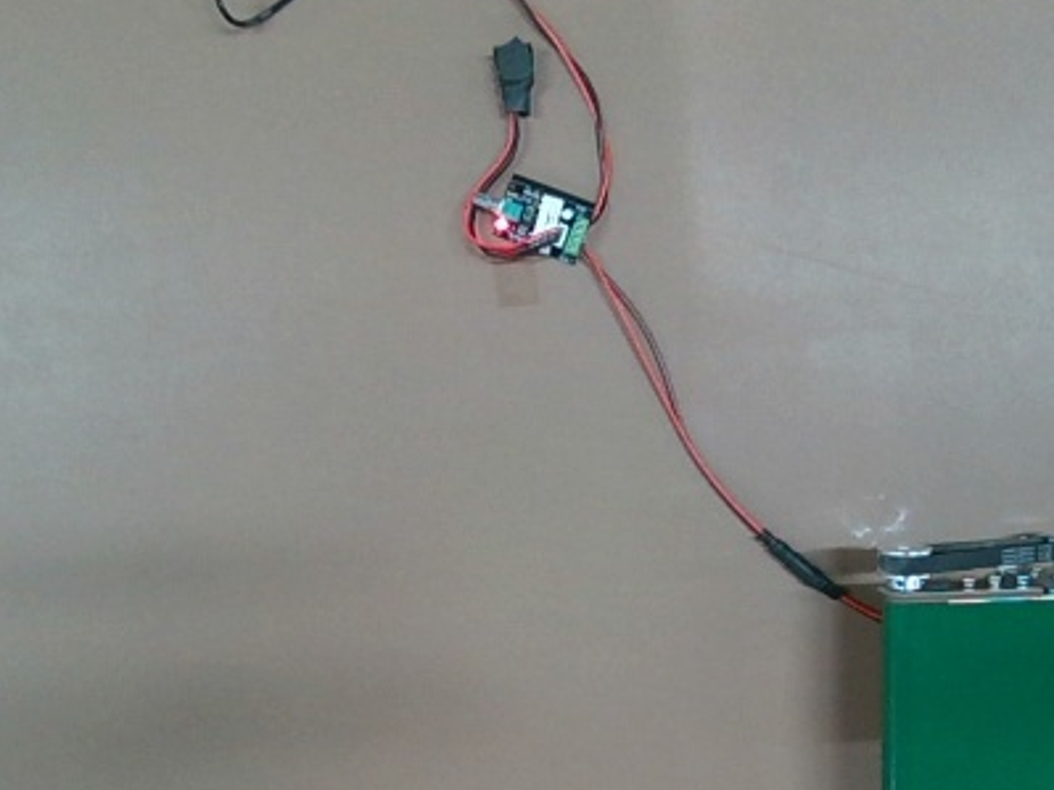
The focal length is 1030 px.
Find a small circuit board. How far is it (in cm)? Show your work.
Location: (532, 207)
Edge pixels: (500, 204), (584, 235)
Size in pixels = √((584 - 500)² + (235 - 204)²) = 90 px
True size ≈ 4.9 cm
Distance = focal length · true size / size in pixels = 1030 · 4.9 / 90 = 56.1 cm
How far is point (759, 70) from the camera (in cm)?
56.0
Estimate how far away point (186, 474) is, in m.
0.59
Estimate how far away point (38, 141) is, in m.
0.56
